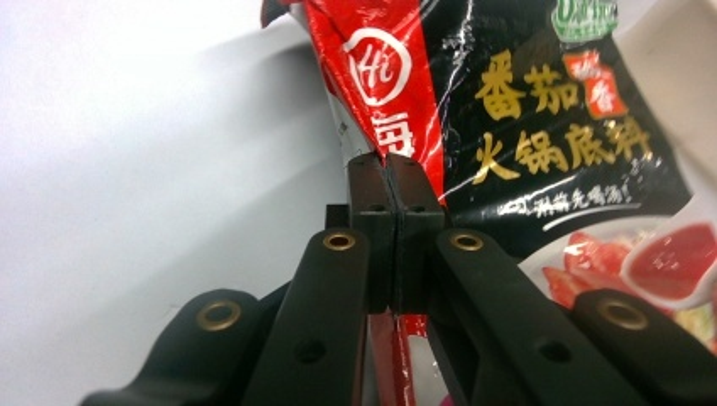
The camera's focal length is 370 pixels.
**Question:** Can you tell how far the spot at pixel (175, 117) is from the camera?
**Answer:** 13.1 centimeters

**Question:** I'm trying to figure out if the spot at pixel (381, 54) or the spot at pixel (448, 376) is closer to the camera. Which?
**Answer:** The spot at pixel (448, 376)

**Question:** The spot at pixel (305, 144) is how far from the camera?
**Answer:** 14.0 centimeters

